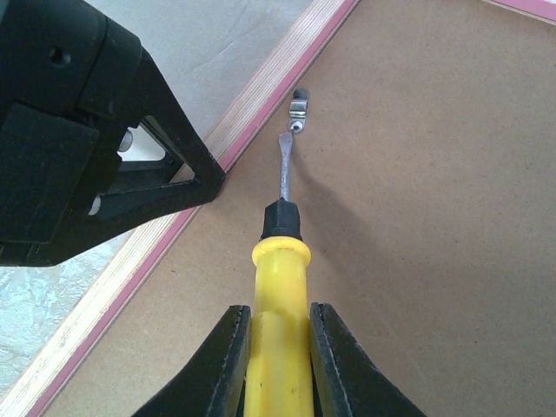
The depth of the brown backing board at pixel (417,217) is 13.8 cm.
The depth of pixel (393,31) is 16.4 cm.
The depth of pixel (192,196) is 13.9 cm.
The depth of the yellow-handled screwdriver at pixel (280,261) is 10.2 cm.
The depth of pixel (511,197) is 13.2 cm.
